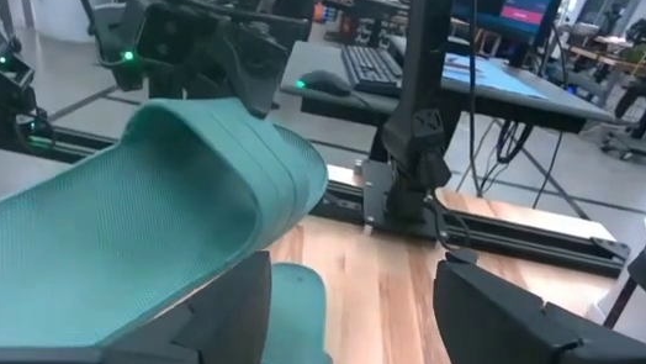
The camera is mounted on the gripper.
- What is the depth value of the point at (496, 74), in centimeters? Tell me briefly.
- Seen from the camera, the point at (496, 74) lies at a depth of 111.8 centimeters.
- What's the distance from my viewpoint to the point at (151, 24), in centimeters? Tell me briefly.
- The point at (151, 24) lies at roughly 29.3 centimeters from the camera.
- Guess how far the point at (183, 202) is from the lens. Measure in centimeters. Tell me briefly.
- The z-distance from the camera to the point at (183, 202) is 22.5 centimeters.
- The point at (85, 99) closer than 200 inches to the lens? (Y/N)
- Y.
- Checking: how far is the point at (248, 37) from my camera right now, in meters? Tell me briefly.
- In this image, the depth of the point at (248, 37) is roughly 0.295 meters.
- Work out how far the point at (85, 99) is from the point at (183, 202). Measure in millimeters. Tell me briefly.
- Between the point at (85, 99) and the point at (183, 202), the distance is 3178 millimeters.
